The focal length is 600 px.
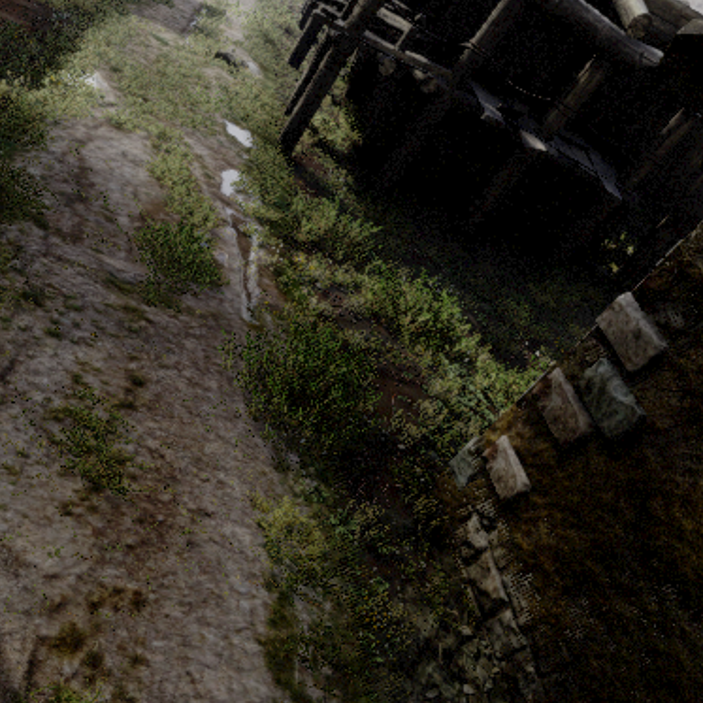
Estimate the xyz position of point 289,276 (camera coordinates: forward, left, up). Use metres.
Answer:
(9.59, 1.03, 1.17)

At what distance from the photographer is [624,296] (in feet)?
18.4

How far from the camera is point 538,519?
581cm

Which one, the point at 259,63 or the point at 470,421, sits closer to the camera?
the point at 470,421

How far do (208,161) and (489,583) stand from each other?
871cm

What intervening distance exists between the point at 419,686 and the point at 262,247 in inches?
266

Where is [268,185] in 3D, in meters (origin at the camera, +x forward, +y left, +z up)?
(11.67, 1.65, 3.15)

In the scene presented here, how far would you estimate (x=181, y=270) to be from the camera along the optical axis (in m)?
7.87

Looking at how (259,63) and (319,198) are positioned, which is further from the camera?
(259,63)

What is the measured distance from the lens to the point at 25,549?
410 cm

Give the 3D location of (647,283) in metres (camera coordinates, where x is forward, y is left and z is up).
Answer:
(5.51, -2.40, 0.54)

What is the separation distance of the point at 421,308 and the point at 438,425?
10.4 ft

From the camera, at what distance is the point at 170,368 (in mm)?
6468

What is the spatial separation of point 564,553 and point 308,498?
7.78 ft

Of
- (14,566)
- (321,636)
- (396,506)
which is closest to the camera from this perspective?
(14,566)

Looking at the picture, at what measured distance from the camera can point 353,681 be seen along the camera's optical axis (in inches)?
188

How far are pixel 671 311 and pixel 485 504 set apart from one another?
249cm

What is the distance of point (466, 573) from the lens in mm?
6399

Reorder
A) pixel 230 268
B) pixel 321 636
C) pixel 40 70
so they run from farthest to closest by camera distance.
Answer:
pixel 40 70
pixel 230 268
pixel 321 636

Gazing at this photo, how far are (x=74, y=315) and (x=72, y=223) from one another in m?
1.94

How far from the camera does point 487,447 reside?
661 centimetres

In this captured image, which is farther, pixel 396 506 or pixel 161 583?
pixel 396 506

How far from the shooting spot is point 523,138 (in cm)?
1344
